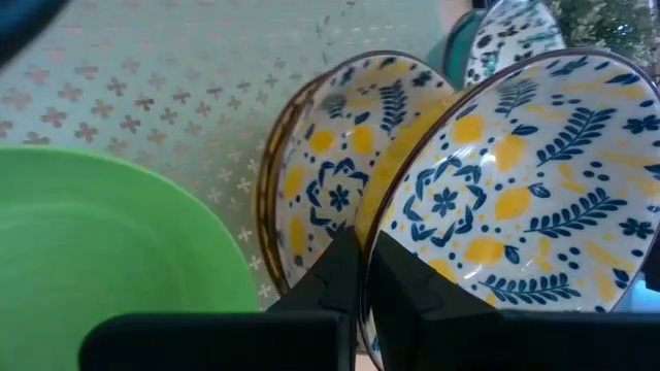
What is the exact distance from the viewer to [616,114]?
121 mm

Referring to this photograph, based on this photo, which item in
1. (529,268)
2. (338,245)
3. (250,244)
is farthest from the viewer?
(250,244)

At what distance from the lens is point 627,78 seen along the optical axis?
0.111 metres

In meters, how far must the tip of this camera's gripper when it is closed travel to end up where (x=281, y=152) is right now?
0.050

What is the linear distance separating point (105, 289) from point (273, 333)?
131 millimetres

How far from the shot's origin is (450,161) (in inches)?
5.30

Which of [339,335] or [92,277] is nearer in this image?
[339,335]

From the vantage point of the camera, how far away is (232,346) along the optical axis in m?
0.036

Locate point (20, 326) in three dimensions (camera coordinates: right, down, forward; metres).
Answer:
(-0.111, 0.049, 0.118)

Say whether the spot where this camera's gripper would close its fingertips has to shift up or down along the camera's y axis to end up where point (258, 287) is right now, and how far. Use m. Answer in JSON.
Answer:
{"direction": "down", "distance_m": 0.033}

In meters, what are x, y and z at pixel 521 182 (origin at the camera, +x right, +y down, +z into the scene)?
(0.082, -0.002, 0.143)

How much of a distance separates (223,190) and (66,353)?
9.0 centimetres

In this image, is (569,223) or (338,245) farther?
(569,223)

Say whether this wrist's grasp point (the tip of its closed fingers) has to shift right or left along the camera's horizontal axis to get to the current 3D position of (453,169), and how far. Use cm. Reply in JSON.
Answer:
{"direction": "right", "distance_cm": 4.0}

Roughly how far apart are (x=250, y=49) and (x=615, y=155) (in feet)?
0.593

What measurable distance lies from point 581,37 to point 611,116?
0.346 m

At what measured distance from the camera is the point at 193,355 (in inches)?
1.43

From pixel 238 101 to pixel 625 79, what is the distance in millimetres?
165

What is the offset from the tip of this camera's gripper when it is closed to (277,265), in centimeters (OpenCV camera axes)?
(-3.2, 1.1, 2.3)

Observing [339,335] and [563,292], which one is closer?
[339,335]

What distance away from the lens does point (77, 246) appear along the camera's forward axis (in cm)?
12.8

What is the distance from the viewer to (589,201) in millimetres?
138

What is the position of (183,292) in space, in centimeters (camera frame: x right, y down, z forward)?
(-6.6, 4.6, 14.6)

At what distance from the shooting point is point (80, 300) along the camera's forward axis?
12.7 centimetres

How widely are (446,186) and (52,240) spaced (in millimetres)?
154

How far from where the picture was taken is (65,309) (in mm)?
125

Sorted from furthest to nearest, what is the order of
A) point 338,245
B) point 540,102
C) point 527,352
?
point 540,102 → point 338,245 → point 527,352
